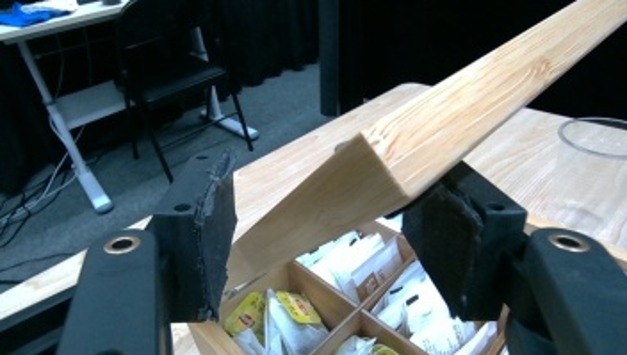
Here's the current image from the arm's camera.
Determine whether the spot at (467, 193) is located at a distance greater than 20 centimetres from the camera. No
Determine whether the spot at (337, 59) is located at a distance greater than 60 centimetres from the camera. Yes
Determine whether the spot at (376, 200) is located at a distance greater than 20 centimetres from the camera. No
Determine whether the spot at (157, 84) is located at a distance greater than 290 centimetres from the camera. No
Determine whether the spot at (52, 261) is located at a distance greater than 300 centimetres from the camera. No
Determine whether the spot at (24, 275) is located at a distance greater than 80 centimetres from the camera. Yes
